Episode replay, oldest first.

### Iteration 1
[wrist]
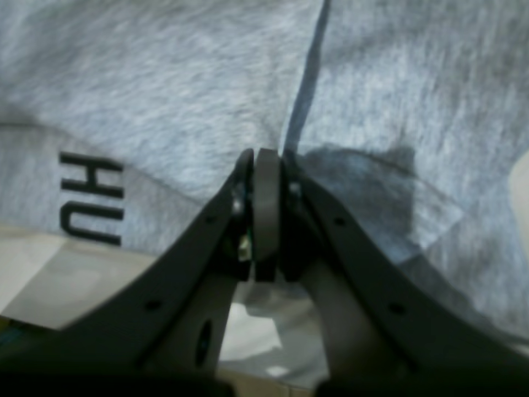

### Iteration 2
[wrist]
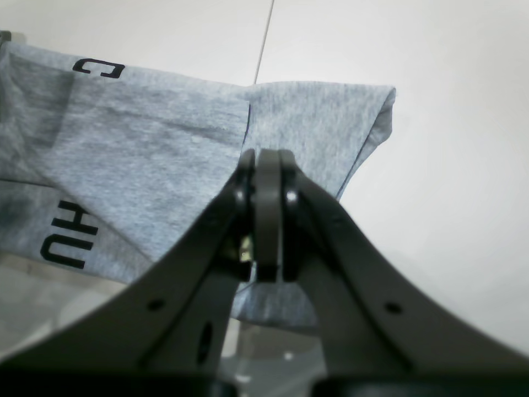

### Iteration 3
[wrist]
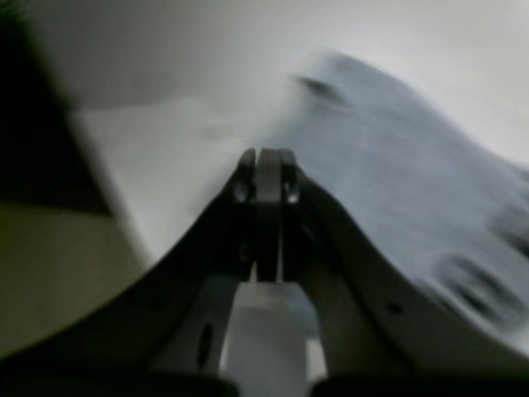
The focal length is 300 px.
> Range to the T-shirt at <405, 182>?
The camera is 0.235m from the T-shirt at <405, 182>.
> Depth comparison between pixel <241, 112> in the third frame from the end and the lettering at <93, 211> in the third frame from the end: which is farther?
The lettering at <93, 211> in the third frame from the end sits farther back.
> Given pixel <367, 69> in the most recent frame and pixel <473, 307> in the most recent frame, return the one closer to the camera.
That's pixel <473, 307> in the most recent frame.
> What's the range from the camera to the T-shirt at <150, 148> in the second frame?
Approximately 0.219m.
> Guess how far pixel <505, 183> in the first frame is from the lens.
Its depth is about 0.114m.
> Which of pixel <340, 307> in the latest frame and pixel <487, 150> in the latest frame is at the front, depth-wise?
Pixel <340, 307> in the latest frame is the nearer one.
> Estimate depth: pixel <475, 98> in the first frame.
I'd estimate 0.107m.
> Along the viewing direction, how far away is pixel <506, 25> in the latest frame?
I'd estimate 0.227m.
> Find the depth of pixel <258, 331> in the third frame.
Somewhere near 0.257m.
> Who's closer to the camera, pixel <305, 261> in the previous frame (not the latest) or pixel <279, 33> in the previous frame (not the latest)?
Pixel <305, 261> in the previous frame (not the latest) is the nearer one.
